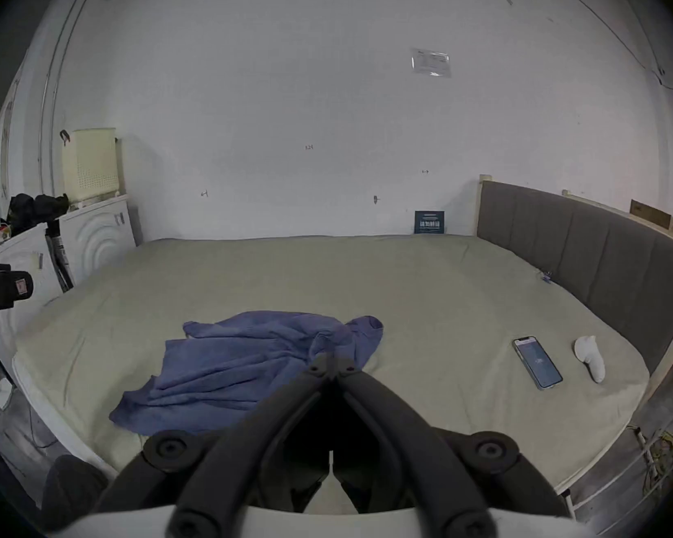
Check whether the blue shirt near 249,365 lies at a greater depth than the spot at 398,173. True or false? Answer: false
Distance from the spot at 404,171 to the blue shirt near 249,365 (m)? Answer: 1.126 m
The spot at 429,167 is less than 0.5 m from camera, true? True or false? Answer: false
What's the distance to the spot at 250,128 from the camera position (m)? Answer: 1.015 m
Taking the spot at 158,284 as the reference, how far behind it is the spot at 371,153 in depth (m)? Answer: 0.400 m
How far from the spot at 429,167 is the spot at 250,128 (m)? Answer: 0.978 m
How far away from the viewer does the spot at 404,171 sit (m)? Answer: 1.110 m
